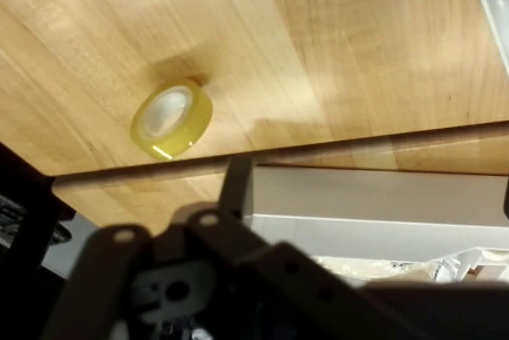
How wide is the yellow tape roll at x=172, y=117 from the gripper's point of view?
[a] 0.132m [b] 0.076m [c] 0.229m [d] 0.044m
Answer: d
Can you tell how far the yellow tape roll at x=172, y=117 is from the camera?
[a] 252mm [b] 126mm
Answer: a
